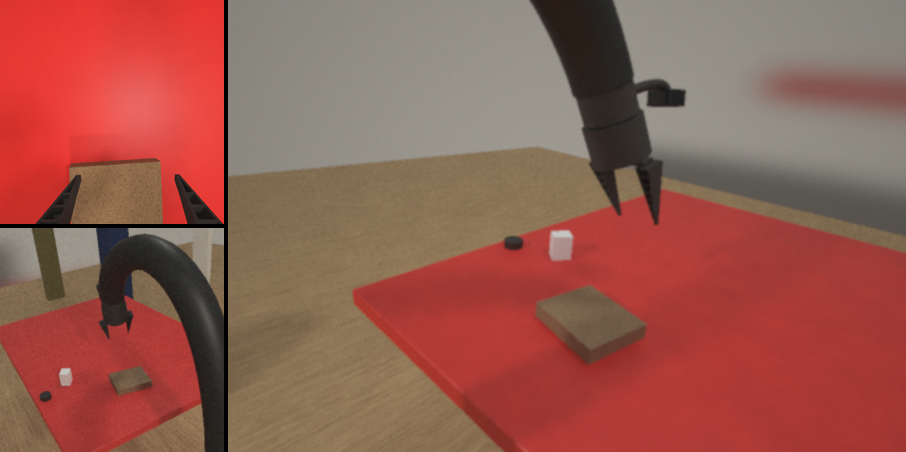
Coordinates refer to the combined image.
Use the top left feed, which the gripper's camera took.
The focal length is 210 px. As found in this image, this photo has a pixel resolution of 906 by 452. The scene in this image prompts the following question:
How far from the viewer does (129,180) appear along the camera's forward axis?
0.947 feet

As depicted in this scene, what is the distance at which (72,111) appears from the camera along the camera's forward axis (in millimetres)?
309

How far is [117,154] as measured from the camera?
1.026ft

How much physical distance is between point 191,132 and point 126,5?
217 mm

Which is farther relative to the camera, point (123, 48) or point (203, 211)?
point (123, 48)

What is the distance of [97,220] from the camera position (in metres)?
0.285

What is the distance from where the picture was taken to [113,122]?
1.027 feet

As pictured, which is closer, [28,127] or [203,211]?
[203,211]

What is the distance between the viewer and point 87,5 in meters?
0.312

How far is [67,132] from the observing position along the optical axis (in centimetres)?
30.8

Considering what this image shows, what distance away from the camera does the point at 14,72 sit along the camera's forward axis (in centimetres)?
30.3

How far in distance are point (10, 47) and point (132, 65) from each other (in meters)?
0.176

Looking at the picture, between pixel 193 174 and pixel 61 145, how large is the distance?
0.205m

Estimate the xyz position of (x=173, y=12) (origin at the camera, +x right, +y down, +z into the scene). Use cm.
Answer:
(9.5, -15.4, 32.2)

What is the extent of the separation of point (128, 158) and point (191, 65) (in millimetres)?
173

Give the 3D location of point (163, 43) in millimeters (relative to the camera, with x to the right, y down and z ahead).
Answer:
(78, -105, 321)

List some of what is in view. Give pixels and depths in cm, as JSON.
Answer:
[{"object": "box", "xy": [118, 192], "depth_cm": 28.7}]
